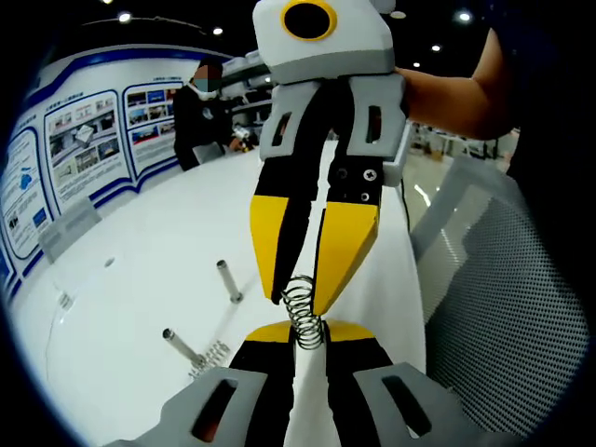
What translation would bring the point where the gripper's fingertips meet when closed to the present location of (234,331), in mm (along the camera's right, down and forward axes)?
(-78, 52, 66)

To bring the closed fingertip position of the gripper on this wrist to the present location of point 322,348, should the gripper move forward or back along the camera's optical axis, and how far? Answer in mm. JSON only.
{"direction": "forward", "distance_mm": 47}

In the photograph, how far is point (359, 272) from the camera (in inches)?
9.78

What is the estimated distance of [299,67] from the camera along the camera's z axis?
87mm

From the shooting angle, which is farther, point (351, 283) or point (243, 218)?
point (243, 218)

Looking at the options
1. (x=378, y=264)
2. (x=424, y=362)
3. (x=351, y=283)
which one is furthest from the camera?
(x=378, y=264)

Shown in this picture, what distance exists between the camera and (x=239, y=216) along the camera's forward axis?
16.43 inches

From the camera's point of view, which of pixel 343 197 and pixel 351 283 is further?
pixel 351 283

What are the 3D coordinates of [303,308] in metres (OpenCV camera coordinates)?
(0.000, 0.039, 0.090)

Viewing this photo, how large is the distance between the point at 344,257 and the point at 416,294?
0.192 metres

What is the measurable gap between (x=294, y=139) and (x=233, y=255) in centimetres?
25.1

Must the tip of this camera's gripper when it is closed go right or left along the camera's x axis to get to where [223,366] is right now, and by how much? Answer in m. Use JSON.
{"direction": "left", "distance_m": 0.081}

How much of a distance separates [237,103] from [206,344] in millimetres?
2676

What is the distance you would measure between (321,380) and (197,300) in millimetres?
180

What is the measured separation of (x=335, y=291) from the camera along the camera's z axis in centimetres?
7.4

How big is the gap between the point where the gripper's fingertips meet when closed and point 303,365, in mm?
74

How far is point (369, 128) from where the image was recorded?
78 mm

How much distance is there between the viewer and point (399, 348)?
149mm

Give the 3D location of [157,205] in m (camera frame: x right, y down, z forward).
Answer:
(-0.531, -0.085, 0.572)

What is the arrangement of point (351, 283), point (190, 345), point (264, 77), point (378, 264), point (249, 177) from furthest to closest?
point (264, 77)
point (249, 177)
point (378, 264)
point (351, 283)
point (190, 345)

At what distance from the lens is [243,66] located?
1.787 meters

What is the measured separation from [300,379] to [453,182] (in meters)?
0.318

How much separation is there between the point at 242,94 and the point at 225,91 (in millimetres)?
728

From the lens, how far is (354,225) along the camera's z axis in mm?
70

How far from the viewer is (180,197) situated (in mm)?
599

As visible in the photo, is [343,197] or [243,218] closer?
[343,197]

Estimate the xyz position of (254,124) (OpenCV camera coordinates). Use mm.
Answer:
(-708, -1505, 2507)
